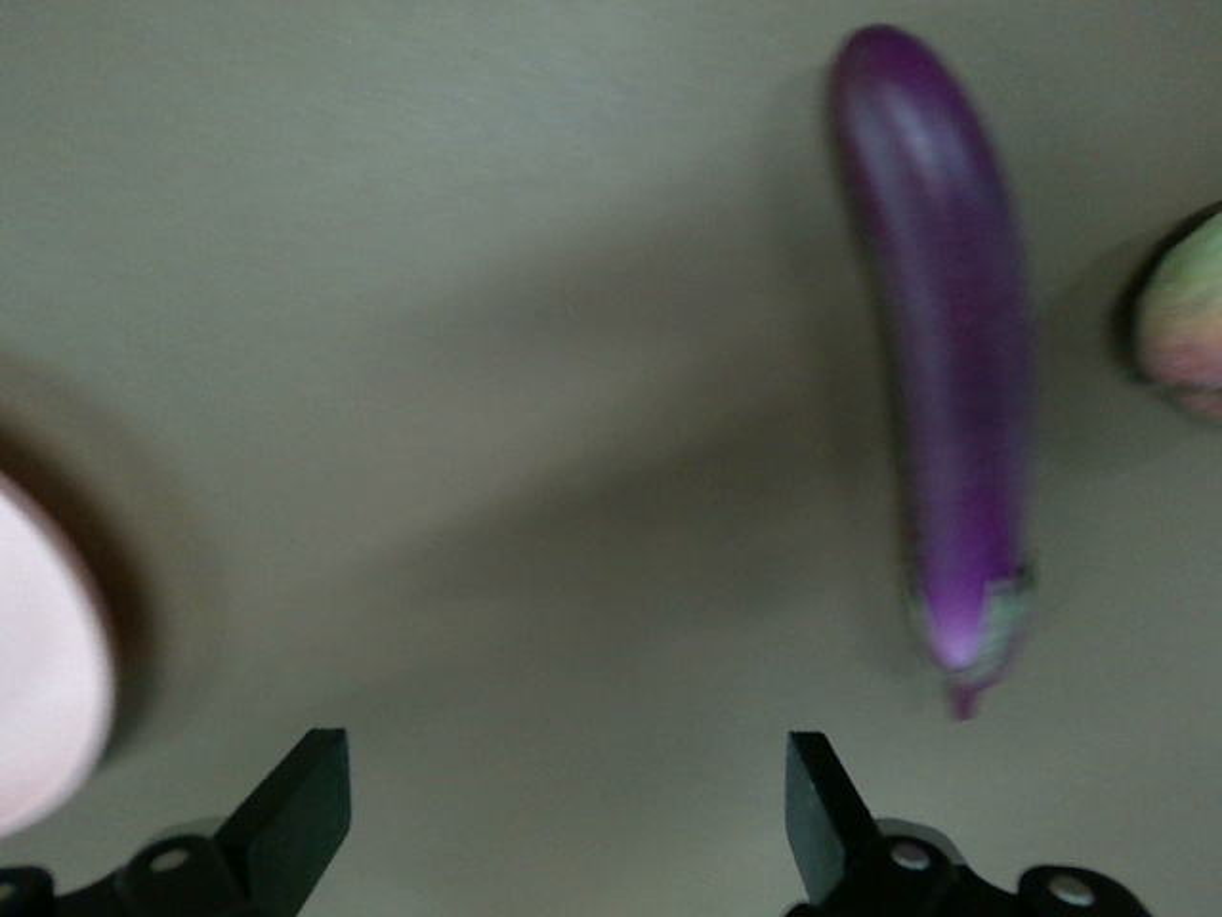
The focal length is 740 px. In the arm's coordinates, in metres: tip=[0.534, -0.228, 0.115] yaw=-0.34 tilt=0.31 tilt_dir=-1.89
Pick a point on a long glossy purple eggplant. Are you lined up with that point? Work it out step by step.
Long glossy purple eggplant: at (927, 190)
Spot straight below the gripper: (585, 506)
Error right in the image: about 0.105 m
Error up in the image: about 0.110 m
Image right, in the arm's axes = (cos(yaw), sin(yaw)) = (cos(-0.34), sin(-0.34)) = (0.943, -0.333)
Image up, in the arm's axes = (-sin(yaw), cos(yaw)) = (0.333, 0.943)
Move = error right * image right + error up * image up = 0.105 * (0.943, -0.333) + 0.110 * (0.333, 0.943) = (0.136, 0.069) m
New position = tip + move = (0.534, -0.228) + (0.136, 0.069) = (0.670, -0.159) m
Distance to move = sqrt(0.136^2 + 0.069^2) = 0.153 m
Lined up (within 0.02 m)? 0.153 >= 0.02, so no
